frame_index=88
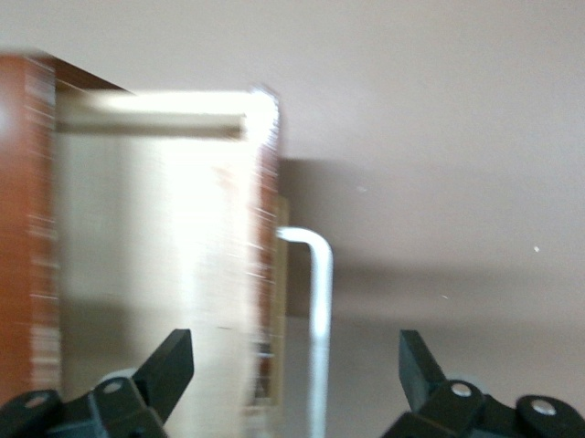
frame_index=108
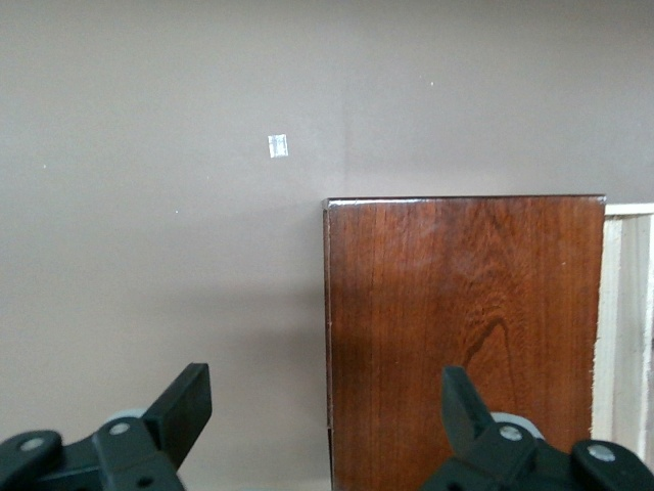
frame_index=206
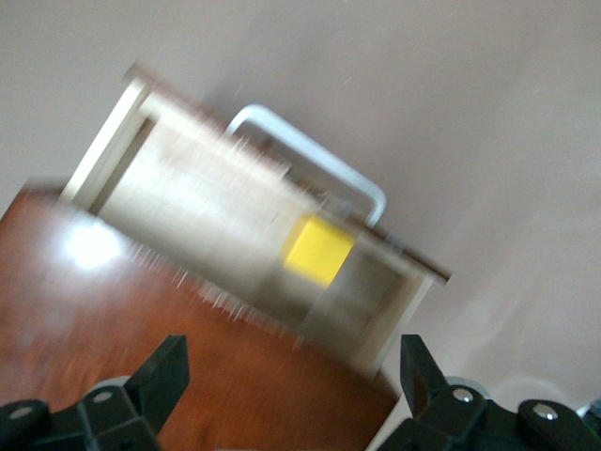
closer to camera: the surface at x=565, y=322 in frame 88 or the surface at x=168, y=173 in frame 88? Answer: the surface at x=168, y=173 in frame 88
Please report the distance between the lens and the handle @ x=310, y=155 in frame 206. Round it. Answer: 0.48 m
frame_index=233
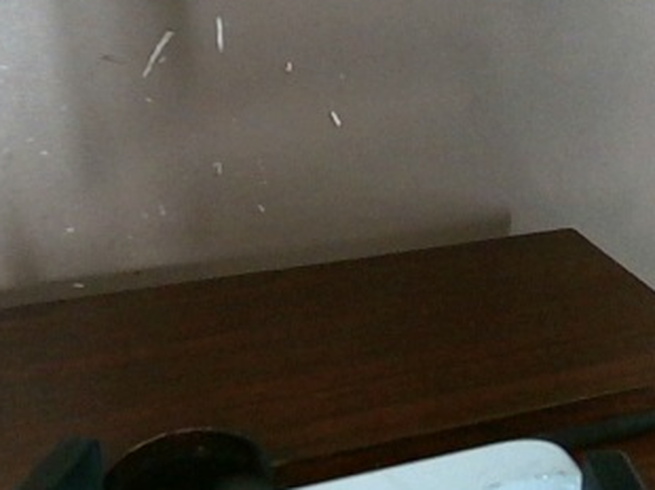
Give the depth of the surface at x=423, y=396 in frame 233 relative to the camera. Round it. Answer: 0.23 m
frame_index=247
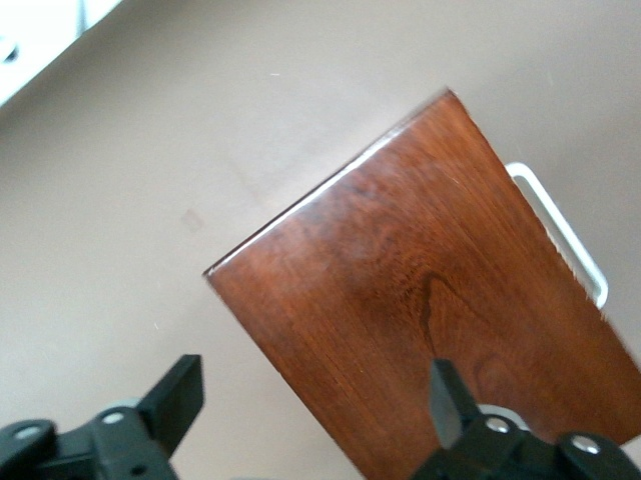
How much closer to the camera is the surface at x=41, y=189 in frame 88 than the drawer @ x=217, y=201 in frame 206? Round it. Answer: 0.18 m
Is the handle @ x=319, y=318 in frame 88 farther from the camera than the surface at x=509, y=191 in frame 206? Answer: no
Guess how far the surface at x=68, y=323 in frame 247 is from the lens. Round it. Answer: 0.58 m
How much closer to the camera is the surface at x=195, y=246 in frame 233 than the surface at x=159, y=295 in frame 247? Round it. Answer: 0.27 m
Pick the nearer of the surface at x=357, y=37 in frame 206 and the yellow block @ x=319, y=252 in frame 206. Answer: the yellow block @ x=319, y=252 in frame 206
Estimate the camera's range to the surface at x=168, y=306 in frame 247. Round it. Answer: 0.57 m
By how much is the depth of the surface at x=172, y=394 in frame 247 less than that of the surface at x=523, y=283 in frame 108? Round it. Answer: 0.24 m
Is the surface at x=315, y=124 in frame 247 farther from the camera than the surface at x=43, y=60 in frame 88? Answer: yes
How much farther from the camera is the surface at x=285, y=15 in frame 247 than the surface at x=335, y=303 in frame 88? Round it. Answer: 0.12 m
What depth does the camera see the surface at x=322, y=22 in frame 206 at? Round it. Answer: 0.47 m
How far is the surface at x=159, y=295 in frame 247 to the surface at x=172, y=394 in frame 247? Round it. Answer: 0.48 m
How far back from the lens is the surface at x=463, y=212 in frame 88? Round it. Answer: 0.36 m
